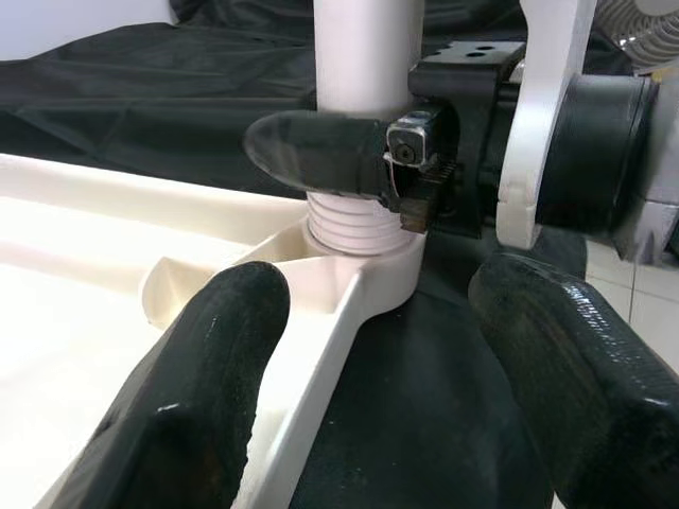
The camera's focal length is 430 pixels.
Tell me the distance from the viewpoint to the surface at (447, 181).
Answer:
About 0.132 m from the camera.
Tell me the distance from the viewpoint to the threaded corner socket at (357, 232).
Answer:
About 0.180 m from the camera.
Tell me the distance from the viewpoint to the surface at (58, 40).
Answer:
About 0.614 m from the camera.
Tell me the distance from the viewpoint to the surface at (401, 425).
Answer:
About 0.183 m from the camera.
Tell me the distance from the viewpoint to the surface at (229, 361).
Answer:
About 0.066 m from the camera.
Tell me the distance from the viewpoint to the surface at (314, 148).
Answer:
About 0.146 m from the camera.
